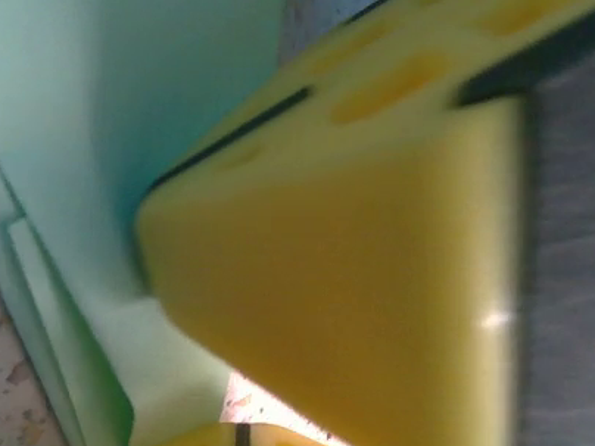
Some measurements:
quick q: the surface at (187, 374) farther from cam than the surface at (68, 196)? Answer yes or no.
yes
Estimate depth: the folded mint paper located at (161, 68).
Somewhere near 66 mm.
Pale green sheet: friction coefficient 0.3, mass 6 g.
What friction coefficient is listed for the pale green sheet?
The listed friction coefficient for the pale green sheet is 0.3.
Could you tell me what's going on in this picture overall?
A large yellow gripper part with dark slots and orange-toned patches fills much of the close-up view. Beside it on the left is pale green, bent paper-like material, with bits of a speckled surface showing below. A dark grey area runs down the right side, and the picture is rather blurry.
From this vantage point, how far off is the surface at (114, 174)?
Depth: 64 mm.
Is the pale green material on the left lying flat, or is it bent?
It is bent, with folded edges visible on its left side.
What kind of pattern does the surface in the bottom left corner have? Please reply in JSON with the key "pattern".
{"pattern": "speckled"}
